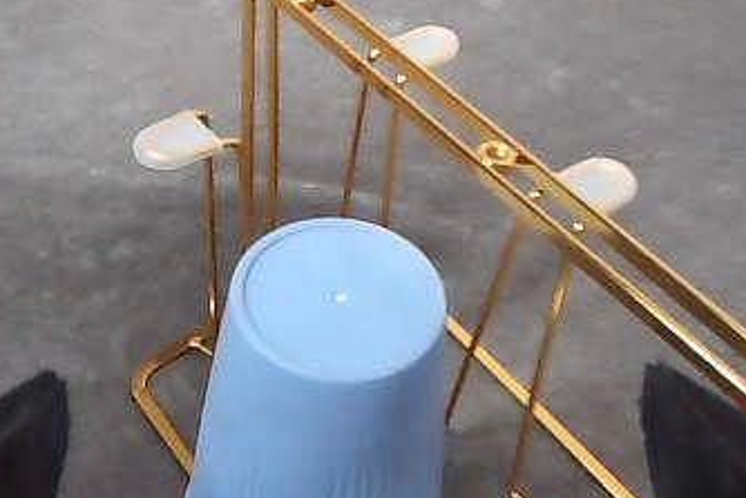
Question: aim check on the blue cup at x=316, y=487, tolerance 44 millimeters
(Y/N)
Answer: N

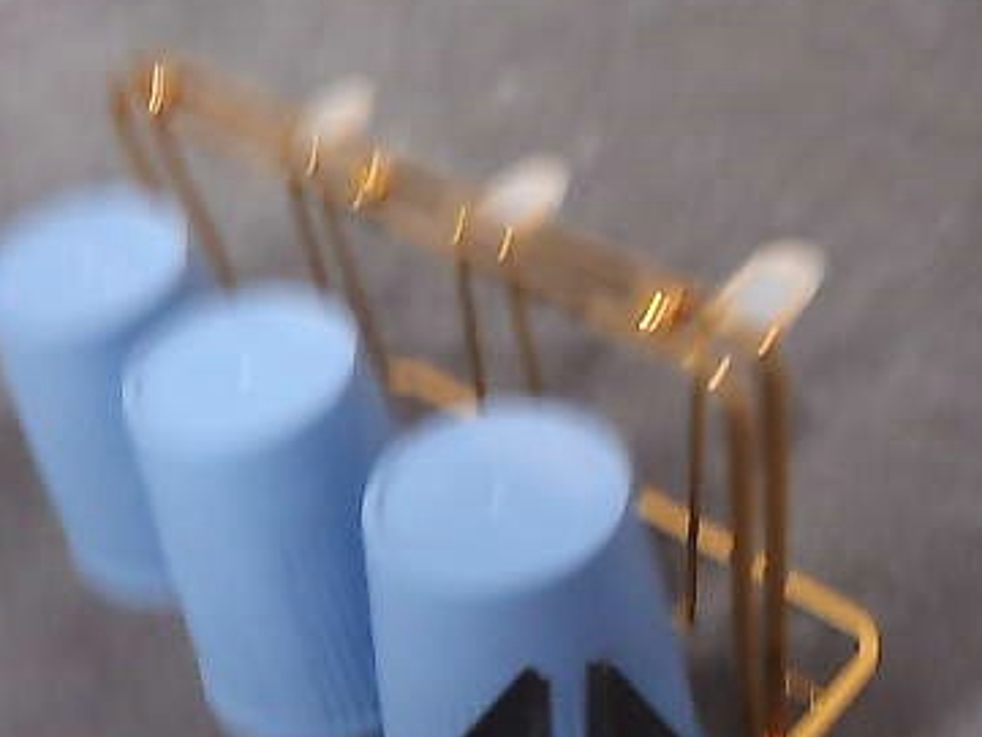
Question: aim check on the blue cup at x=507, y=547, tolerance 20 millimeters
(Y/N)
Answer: N

